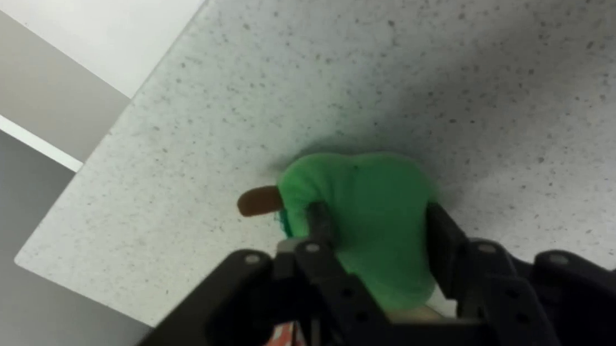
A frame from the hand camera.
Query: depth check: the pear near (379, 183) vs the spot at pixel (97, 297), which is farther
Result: The spot at pixel (97, 297) is deeper.
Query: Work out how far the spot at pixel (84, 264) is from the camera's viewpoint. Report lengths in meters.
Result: Roughly 0.261 m from the viewpoint.
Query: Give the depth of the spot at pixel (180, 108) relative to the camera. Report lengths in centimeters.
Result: Somewhere near 18.0 cm.
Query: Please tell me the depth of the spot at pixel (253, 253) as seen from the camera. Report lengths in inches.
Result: About 4.7 in from the camera.
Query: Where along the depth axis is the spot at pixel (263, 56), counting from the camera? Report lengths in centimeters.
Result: Roughly 16.2 cm.
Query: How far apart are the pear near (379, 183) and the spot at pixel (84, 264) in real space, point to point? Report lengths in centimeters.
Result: ~20.7 cm
